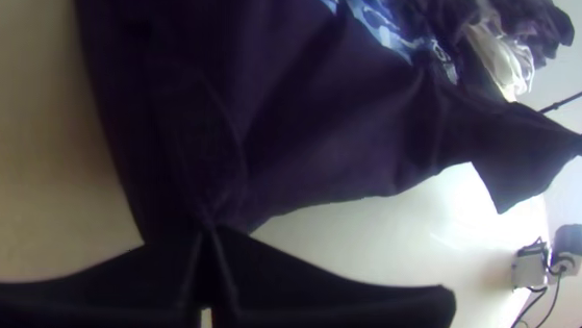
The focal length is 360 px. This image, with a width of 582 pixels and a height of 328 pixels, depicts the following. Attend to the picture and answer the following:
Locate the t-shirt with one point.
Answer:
[169, 81]

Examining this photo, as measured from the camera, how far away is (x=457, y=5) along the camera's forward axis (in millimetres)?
491

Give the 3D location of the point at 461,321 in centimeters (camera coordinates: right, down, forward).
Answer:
(23.0, 19.9, 39.3)

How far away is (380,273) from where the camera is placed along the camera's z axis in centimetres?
31.9

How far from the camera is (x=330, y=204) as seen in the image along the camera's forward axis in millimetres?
300

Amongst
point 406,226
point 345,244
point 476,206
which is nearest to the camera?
point 345,244

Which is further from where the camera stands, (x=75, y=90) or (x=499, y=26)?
(x=499, y=26)

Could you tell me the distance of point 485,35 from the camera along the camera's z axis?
0.63 m

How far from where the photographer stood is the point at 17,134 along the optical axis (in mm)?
170

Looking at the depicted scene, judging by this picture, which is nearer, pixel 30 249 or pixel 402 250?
pixel 30 249

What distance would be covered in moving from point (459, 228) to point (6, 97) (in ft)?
1.60

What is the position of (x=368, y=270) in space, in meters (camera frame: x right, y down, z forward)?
(0.072, 0.095, 0.310)

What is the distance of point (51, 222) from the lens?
0.567 ft

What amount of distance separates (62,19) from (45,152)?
3.99 inches

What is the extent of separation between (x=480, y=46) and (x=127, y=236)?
0.74 metres

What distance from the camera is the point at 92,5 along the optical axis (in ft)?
0.68

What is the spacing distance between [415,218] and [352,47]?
0.19 m

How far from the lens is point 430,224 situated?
0.38 meters
